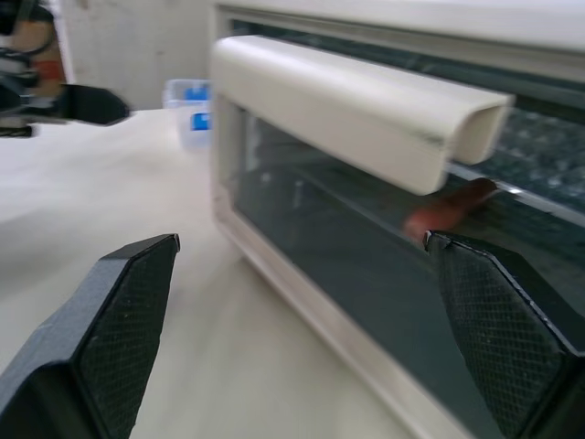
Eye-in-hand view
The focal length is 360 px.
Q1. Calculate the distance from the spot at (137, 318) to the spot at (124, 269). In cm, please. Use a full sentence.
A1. The real-world distance between the spot at (137, 318) and the spot at (124, 269) is approximately 1.1 cm.

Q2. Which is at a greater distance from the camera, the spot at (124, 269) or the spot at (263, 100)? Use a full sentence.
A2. Of the two, the spot at (124, 269) and the spot at (263, 100), the farther is the spot at (263, 100).

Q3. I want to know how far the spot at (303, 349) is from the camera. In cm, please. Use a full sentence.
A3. The depth at the spot at (303, 349) is 24.3 cm.

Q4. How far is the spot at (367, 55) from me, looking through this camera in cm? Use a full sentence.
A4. Along the camera's viewing axis, the spot at (367, 55) is 14.9 cm out.

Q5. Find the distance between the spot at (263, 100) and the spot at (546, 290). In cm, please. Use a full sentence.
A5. From the spot at (263, 100) to the spot at (546, 290) it is 12.5 cm.

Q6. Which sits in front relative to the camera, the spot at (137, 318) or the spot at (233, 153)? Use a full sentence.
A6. The nearer to the camera, of the spot at (137, 318) and the spot at (233, 153), is the spot at (137, 318).

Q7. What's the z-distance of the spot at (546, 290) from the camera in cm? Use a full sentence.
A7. The range from the camera to the spot at (546, 290) is 6.6 cm.

